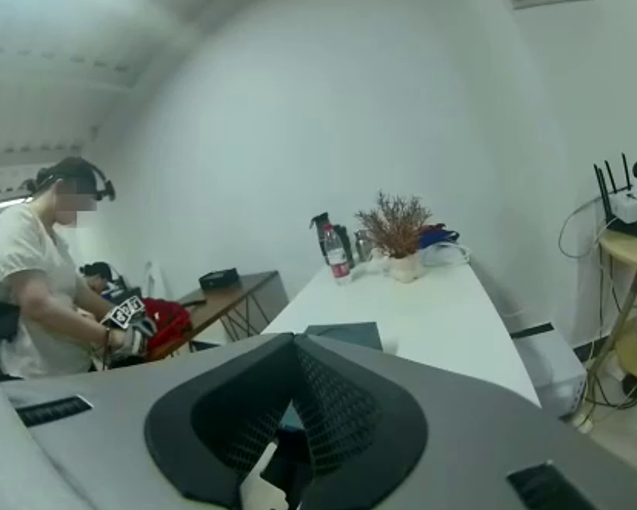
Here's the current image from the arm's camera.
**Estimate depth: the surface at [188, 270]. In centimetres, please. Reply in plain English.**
Roughly 201 centimeters.

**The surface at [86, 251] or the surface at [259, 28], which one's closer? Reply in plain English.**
The surface at [259, 28].

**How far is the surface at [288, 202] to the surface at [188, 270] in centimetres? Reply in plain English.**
~127 centimeters

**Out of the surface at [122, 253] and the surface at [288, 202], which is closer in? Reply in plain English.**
The surface at [288, 202], by the look of it.

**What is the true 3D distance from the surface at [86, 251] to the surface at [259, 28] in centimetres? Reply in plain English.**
Best guess: 450 centimeters.

